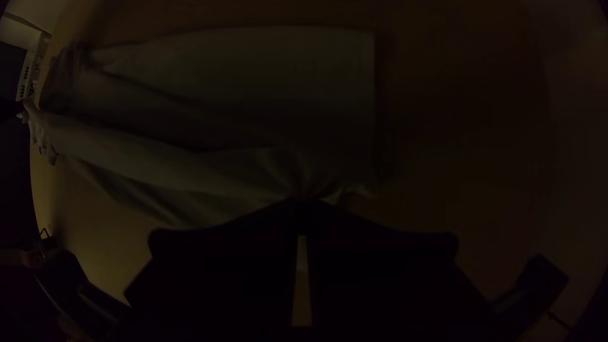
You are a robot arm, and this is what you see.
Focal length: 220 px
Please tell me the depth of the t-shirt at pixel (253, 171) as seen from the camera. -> 0.140 m
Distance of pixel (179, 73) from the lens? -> 0.178 m
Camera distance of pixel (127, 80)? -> 0.186 m
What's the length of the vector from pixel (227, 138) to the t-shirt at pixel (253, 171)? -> 0.052 m
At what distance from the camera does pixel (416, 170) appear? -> 0.169 m
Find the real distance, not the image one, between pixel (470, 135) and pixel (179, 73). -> 0.288 m
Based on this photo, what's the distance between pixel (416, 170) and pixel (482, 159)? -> 0.084 m
